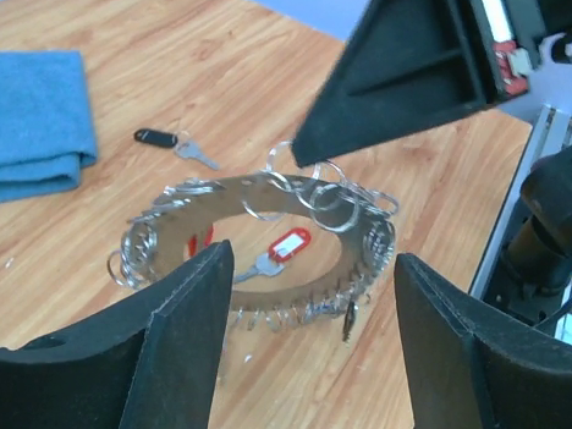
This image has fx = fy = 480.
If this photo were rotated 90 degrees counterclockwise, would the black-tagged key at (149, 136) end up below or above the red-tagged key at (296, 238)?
Below.
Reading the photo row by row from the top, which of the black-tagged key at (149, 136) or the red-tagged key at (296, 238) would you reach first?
The black-tagged key.
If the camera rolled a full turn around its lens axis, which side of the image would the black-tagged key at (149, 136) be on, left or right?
Left.
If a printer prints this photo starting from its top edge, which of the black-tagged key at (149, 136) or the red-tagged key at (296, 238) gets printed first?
The black-tagged key.
